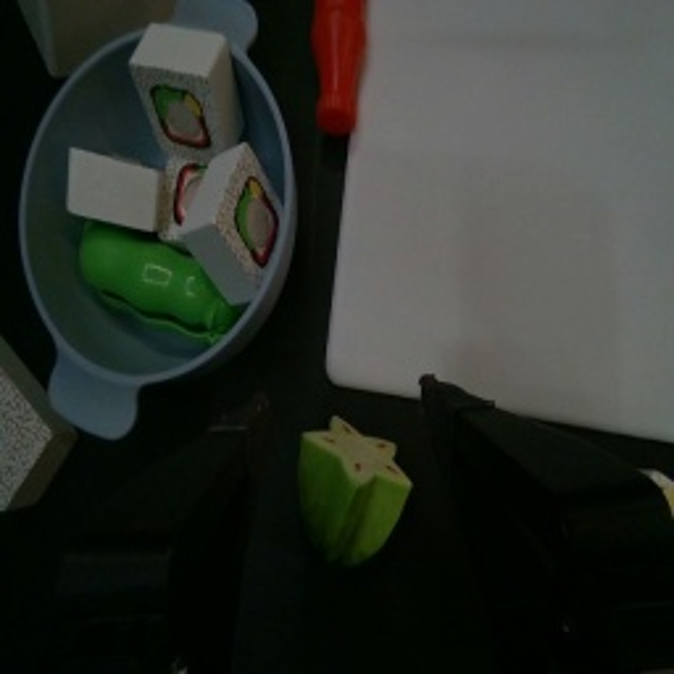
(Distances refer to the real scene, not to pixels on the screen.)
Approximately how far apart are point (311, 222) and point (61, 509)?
0.549 ft

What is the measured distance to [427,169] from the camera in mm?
207

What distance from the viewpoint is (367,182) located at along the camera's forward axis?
0.688 feet

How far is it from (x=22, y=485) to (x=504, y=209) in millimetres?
254

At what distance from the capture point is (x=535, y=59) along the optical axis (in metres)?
0.208

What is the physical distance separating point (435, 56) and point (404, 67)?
0.055ft

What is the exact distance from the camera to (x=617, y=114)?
0.663ft

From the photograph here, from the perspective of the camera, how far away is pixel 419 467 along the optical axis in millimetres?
195

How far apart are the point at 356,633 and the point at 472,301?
12.9cm

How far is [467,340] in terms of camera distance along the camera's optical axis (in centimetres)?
19.9

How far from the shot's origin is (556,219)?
0.199m

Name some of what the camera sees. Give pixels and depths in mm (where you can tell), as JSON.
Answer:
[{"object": "grey-blue bowl", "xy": [67, 396], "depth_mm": 205}, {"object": "green bottle", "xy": [156, 277]}]

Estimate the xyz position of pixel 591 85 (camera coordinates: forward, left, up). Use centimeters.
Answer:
(20.5, -12.7, 9.6)

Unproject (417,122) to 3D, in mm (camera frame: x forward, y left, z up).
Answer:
(210, -40, 83)

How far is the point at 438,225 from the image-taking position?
0.671 feet
